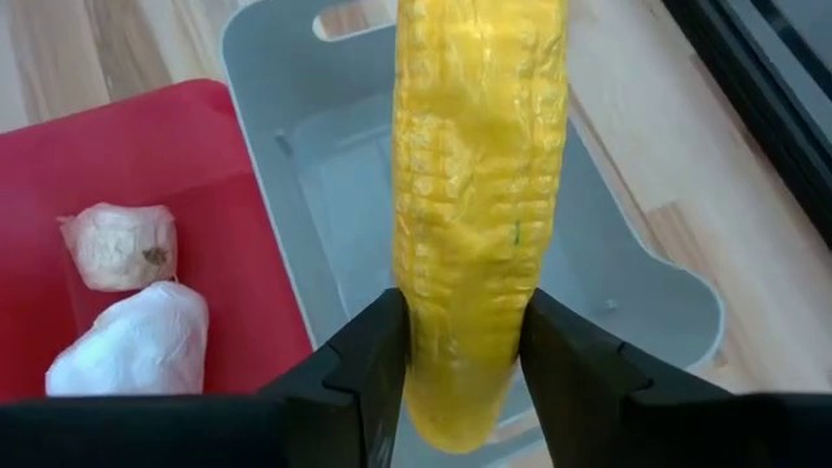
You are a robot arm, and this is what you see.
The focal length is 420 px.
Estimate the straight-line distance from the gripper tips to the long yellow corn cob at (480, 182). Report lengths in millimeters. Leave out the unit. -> 39
